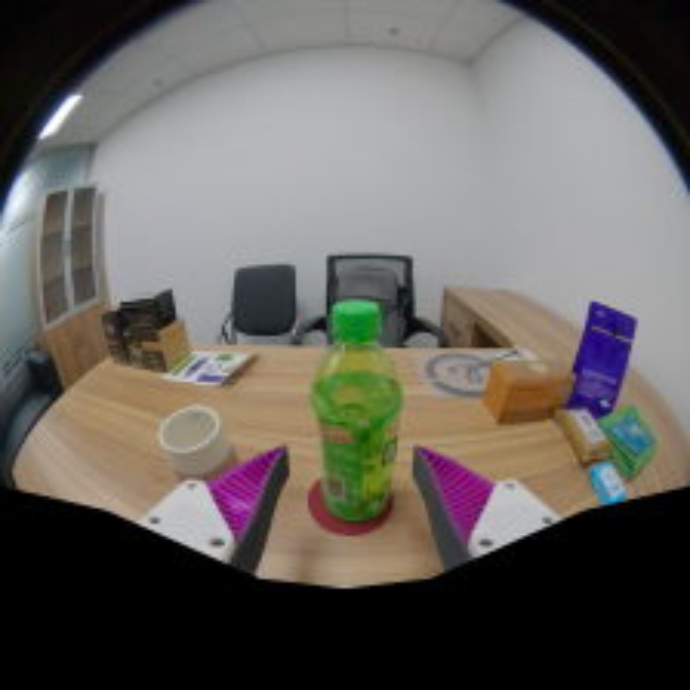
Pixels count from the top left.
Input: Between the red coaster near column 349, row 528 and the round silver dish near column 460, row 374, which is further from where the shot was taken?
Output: round silver dish
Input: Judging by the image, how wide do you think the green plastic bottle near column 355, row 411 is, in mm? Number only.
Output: 51
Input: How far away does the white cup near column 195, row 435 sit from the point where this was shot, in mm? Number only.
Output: 269
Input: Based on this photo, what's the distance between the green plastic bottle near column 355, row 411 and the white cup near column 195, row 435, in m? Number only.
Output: 0.230
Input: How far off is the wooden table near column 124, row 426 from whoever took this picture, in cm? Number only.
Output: 31.5
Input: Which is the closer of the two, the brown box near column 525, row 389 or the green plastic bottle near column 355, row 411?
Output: green plastic bottle
